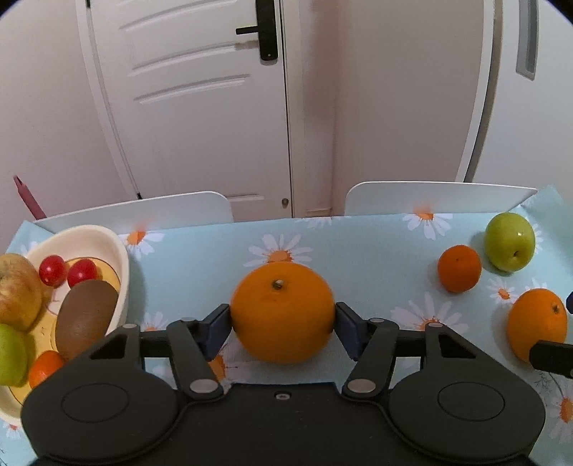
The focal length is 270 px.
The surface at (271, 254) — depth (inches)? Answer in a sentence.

The z-distance from the camera to the surface at (271, 254) is 9 in.

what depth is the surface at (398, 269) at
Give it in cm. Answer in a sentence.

From the lens, the surface at (398, 269) is about 20 cm away.

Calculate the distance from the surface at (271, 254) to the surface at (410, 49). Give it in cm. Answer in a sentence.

Measured in 3D, the distance from the surface at (271, 254) to the surface at (410, 49) is 43 cm.

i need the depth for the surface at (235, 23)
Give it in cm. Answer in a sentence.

From the lens, the surface at (235, 23) is about 70 cm away.

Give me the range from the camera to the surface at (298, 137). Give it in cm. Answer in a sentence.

The surface at (298, 137) is at a depth of 106 cm.

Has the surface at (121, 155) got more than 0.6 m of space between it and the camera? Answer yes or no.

Yes.

